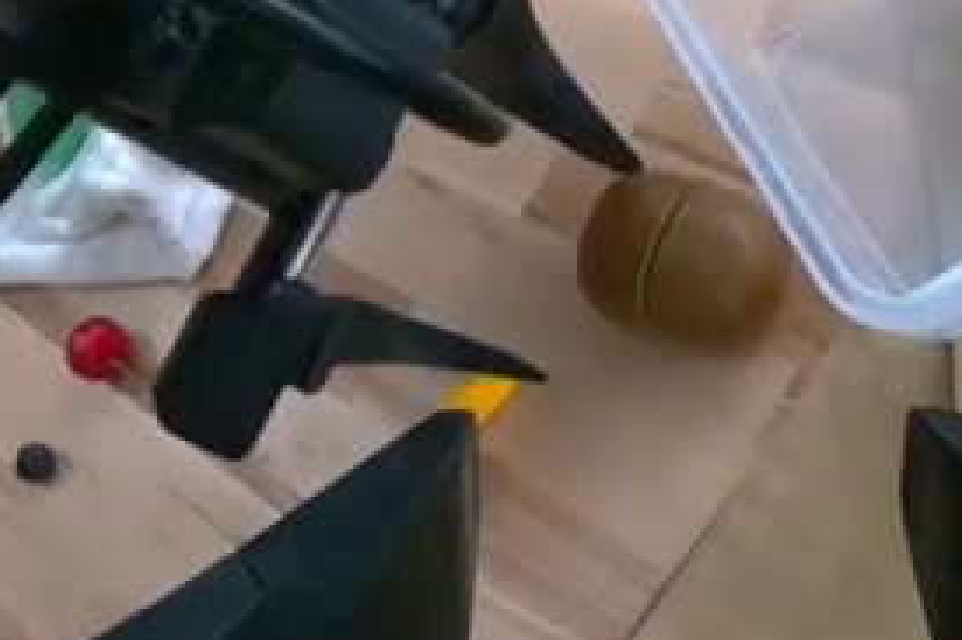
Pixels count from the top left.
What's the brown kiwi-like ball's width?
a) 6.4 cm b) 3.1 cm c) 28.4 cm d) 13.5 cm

a

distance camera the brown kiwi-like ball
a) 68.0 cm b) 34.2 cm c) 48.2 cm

b

